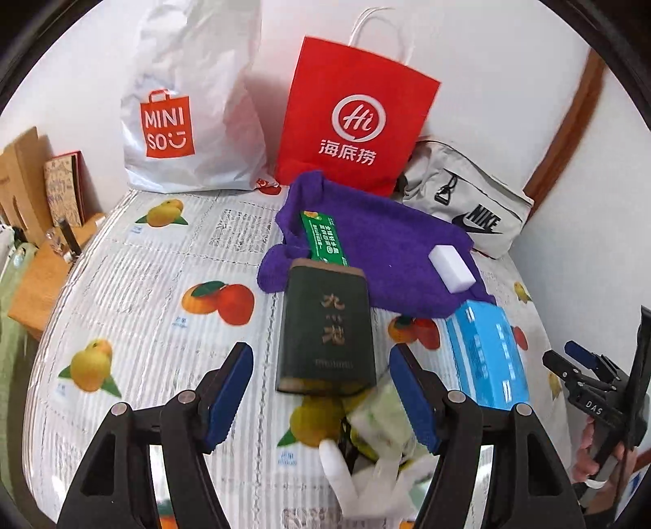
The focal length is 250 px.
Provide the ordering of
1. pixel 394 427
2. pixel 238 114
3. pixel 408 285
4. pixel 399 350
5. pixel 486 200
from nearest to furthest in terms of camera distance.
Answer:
pixel 399 350 → pixel 394 427 → pixel 238 114 → pixel 408 285 → pixel 486 200

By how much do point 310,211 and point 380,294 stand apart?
0.18 metres

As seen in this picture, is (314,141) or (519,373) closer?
(519,373)

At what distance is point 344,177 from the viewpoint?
1.373 ft

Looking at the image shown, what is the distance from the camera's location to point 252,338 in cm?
24.7

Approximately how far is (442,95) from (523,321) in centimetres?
50.9

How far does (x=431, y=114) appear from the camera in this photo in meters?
0.41

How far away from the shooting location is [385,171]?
0.41 m

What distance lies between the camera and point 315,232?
0.35m

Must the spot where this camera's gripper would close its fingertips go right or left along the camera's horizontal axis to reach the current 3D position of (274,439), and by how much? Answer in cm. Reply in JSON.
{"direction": "left", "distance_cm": 4.2}

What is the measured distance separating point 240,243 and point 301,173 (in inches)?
7.33

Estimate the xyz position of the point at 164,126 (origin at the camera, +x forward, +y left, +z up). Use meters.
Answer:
(0.230, 0.204, 0.203)

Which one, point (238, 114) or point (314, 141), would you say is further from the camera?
point (314, 141)

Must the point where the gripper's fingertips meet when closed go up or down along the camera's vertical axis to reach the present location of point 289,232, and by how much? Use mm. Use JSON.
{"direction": "up", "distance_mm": 96}

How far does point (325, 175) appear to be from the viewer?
0.41 m

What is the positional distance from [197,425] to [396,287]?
0.27m

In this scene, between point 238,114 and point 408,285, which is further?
point 408,285

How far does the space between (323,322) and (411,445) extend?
5.15 inches

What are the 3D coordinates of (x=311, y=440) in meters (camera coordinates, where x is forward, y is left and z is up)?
(0.198, 0.009, -0.146)

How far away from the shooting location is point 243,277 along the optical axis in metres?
0.29

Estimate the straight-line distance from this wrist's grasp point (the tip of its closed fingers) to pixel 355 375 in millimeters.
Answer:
73

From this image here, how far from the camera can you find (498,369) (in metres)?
0.23

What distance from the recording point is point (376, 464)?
0.17 meters

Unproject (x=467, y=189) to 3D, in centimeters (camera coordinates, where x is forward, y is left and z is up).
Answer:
(40.1, -28.4, 18.1)

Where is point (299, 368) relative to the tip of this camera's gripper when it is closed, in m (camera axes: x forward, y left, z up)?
(0.050, 0.016, -0.030)

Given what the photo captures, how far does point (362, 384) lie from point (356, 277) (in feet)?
0.35

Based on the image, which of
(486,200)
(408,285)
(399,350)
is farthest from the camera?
(486,200)
